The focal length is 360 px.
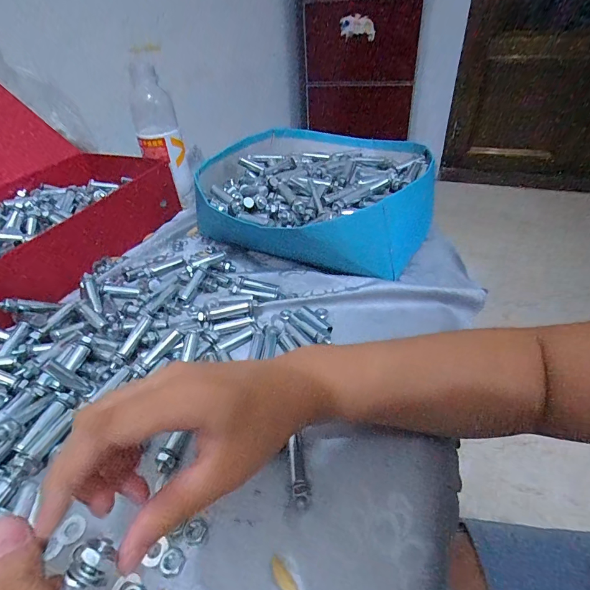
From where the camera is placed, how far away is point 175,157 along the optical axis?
575mm

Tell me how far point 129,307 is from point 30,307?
0.094m

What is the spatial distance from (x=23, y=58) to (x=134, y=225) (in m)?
0.356

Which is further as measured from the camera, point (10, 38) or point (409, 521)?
point (10, 38)

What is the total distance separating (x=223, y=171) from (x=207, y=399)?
41.8 cm

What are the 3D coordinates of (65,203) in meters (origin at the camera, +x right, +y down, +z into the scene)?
(-0.295, -0.118, 0.467)

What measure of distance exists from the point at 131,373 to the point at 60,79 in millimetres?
602

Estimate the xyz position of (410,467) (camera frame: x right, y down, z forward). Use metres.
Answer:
(0.079, 0.118, 0.249)

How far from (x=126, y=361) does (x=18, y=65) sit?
60.6 centimetres

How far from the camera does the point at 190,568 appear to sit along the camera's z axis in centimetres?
21.3

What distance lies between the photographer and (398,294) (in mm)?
372

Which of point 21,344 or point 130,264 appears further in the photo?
point 130,264

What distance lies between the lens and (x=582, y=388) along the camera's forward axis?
25.8 centimetres

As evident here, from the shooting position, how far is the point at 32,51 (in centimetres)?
59.5

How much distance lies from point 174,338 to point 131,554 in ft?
0.637

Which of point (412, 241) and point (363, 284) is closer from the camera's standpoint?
point (363, 284)

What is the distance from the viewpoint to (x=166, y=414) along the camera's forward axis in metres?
0.156

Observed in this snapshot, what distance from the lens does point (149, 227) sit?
0.556m

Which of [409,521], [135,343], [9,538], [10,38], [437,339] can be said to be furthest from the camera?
[10,38]

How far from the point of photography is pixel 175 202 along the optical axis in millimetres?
559

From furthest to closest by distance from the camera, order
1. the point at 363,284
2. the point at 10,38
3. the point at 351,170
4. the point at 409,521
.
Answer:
the point at 10,38, the point at 351,170, the point at 363,284, the point at 409,521

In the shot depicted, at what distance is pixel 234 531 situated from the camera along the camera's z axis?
0.227 metres

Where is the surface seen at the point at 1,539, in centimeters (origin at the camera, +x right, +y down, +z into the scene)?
(-11.1, 9.3, 13.8)
